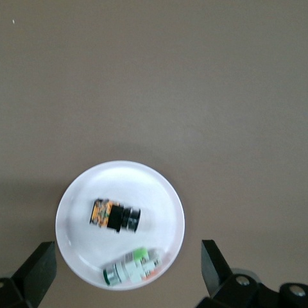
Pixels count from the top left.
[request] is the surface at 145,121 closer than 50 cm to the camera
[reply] yep
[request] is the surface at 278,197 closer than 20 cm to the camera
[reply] nope
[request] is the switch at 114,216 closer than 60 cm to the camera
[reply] yep
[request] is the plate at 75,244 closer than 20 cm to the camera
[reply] nope
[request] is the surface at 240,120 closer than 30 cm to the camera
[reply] nope
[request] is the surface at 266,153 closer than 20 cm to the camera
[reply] nope
